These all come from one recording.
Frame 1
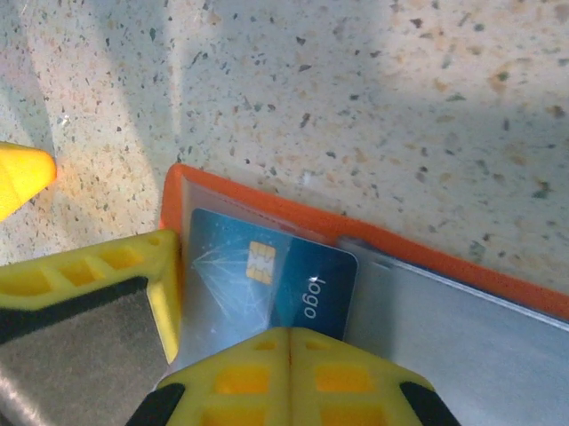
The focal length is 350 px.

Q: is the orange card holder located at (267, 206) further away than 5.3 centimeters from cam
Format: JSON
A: {"answer": true}
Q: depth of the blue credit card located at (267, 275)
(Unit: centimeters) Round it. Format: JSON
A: {"answer_cm": 10}
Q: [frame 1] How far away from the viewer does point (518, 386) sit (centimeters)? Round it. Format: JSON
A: {"answer_cm": 8}
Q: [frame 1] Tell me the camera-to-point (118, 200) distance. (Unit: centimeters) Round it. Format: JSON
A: {"answer_cm": 15}
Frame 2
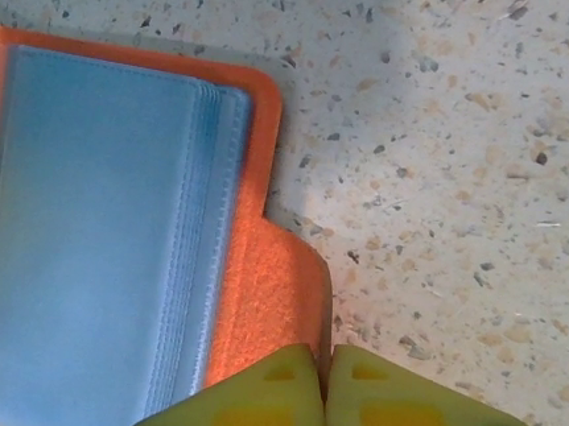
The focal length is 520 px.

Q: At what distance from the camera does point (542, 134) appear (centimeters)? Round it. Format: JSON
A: {"answer_cm": 9}
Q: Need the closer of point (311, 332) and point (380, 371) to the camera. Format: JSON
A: {"answer": "point (380, 371)"}
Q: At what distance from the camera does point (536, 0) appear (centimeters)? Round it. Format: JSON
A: {"answer_cm": 9}
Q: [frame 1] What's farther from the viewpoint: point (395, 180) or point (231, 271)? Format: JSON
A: {"answer": "point (231, 271)"}
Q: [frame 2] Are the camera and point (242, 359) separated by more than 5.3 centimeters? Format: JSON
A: {"answer": true}
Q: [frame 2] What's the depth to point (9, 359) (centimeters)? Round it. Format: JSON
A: {"answer_cm": 14}
